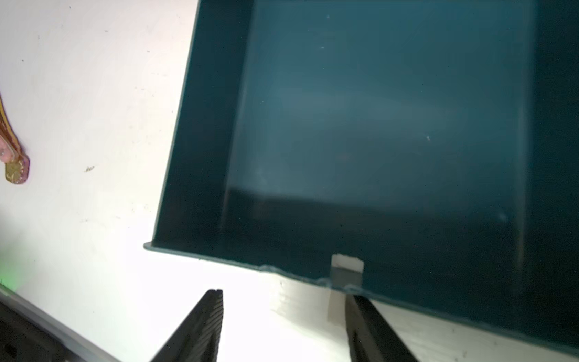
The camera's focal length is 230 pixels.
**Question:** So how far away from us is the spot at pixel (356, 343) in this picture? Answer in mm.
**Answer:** 77mm

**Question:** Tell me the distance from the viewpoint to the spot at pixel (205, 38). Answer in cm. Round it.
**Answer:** 13cm

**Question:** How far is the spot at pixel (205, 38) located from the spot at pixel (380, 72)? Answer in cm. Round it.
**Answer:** 11cm

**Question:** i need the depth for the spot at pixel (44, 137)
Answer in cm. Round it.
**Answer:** 22cm

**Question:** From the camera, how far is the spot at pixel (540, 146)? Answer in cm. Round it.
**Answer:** 12cm

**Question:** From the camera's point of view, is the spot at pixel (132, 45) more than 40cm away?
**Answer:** no

